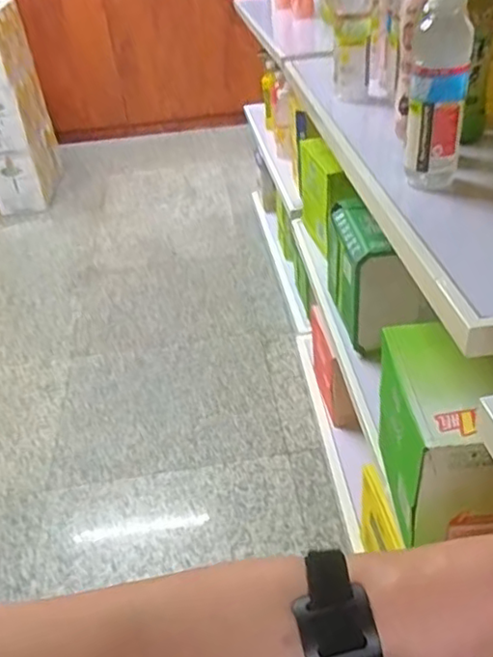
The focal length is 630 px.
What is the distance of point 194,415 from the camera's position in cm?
181.4

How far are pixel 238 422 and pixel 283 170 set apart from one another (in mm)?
927

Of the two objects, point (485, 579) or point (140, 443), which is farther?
point (140, 443)

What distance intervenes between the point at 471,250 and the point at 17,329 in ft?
6.009

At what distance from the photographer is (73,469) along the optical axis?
1.670m

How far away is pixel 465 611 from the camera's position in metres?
0.279

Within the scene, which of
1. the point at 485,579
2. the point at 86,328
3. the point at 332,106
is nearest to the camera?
the point at 485,579

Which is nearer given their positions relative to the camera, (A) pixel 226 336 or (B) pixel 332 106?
(B) pixel 332 106

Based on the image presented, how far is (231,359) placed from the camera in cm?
206.0

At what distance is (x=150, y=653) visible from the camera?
277 millimetres

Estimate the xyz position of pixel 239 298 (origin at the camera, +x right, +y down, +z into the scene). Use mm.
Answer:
(-20, -101, 2359)

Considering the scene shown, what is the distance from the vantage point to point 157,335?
2206 mm

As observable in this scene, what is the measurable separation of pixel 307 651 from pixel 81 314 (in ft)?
7.359

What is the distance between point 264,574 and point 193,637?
0.045 meters

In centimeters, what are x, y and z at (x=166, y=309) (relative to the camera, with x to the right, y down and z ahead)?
(-28.9, -6.2, 236.7)

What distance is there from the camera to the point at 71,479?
164.3cm

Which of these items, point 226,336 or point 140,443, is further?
point 226,336

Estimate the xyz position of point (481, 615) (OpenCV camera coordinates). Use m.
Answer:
(0.110, 0.134, 0.277)

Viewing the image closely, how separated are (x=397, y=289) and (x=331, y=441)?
2.076ft

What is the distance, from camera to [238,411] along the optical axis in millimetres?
1806

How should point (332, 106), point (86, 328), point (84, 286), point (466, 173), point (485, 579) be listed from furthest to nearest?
point (84, 286), point (86, 328), point (332, 106), point (466, 173), point (485, 579)

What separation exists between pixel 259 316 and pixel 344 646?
1980mm

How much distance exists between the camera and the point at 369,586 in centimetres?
29.1
